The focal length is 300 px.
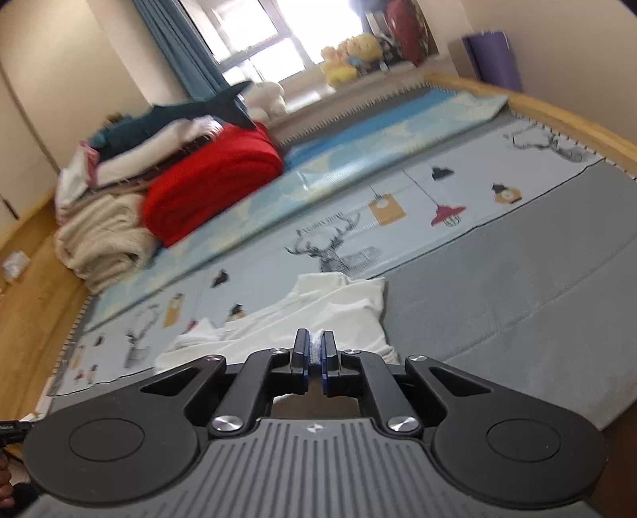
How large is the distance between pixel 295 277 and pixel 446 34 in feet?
4.852

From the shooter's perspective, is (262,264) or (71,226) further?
(71,226)

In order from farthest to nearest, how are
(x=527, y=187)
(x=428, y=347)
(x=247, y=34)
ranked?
1. (x=247, y=34)
2. (x=527, y=187)
3. (x=428, y=347)

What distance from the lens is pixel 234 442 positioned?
0.166ft

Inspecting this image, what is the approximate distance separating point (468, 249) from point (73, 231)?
1.573m

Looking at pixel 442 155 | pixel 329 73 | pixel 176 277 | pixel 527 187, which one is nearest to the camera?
pixel 527 187

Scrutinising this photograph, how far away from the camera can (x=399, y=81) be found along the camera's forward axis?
49.97 inches

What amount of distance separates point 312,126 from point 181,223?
81.5cm

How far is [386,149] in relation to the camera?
86.1 centimetres

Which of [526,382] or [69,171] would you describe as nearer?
[526,382]

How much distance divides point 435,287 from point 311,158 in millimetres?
789

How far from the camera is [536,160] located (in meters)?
0.521

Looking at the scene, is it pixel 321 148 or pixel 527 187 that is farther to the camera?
pixel 321 148

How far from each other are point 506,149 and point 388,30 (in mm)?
1180

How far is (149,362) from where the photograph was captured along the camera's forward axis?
0.661 meters

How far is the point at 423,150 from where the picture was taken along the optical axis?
0.774 m

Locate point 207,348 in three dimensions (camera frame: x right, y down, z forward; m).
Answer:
(-0.218, 0.163, 0.551)

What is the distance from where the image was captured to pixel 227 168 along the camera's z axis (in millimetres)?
975

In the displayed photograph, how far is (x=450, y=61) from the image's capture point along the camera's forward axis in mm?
1180

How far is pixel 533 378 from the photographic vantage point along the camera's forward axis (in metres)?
0.269

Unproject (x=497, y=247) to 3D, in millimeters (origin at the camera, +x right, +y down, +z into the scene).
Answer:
(302, -33, 432)

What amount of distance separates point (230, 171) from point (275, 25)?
1665 millimetres

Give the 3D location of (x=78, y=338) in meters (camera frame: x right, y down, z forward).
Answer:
(-1.106, 0.332, 1.022)
